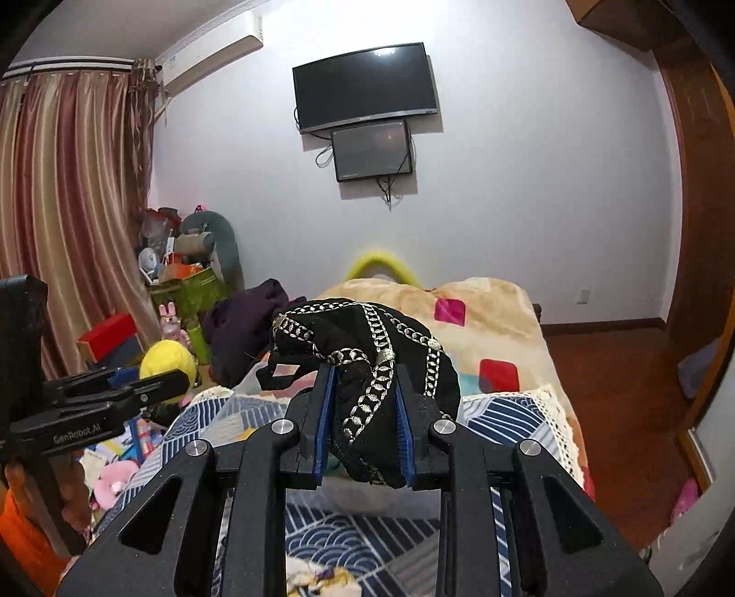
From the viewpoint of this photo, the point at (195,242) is 153 cm away.
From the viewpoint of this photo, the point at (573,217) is 117 cm away.
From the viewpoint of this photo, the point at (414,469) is 7 cm away.
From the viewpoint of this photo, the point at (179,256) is 151 cm away.
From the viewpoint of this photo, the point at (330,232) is 154 cm away.
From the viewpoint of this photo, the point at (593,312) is 133 cm away.
